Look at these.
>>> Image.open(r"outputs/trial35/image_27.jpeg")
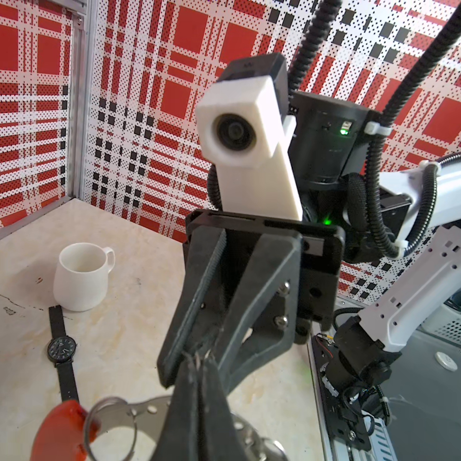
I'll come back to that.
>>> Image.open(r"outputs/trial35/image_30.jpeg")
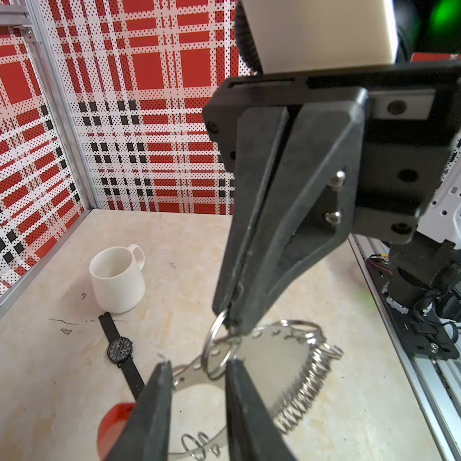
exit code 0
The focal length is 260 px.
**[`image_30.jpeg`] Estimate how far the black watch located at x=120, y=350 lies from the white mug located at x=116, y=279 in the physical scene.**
108 mm

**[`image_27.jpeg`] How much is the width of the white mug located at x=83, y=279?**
90 mm

